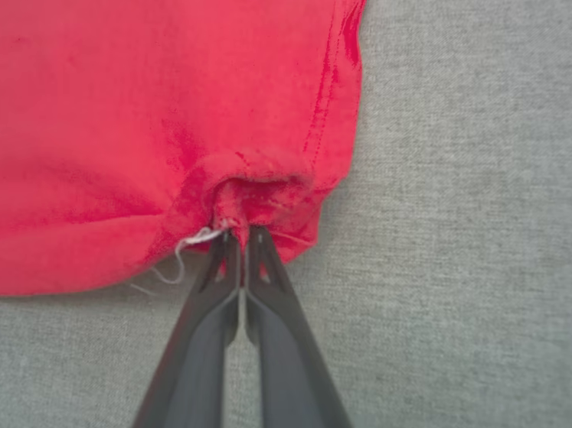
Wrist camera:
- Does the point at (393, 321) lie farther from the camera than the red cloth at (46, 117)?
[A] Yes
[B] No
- [B]
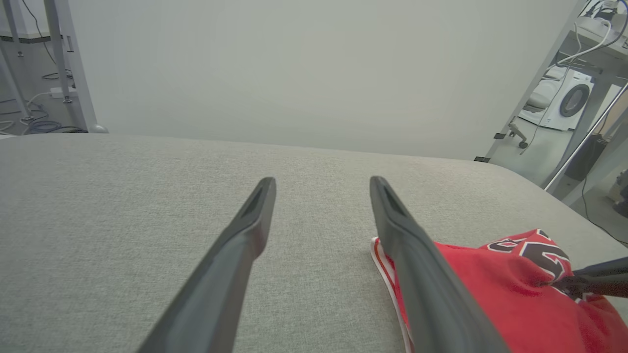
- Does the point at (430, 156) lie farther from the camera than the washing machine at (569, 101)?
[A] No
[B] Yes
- [A]
